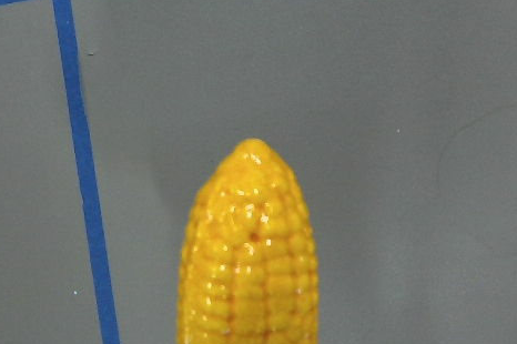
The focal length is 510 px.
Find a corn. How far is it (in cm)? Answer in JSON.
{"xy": [247, 303], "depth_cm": 13.4}
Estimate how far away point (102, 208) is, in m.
0.273
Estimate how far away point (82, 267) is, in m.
0.278
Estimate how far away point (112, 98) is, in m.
0.267
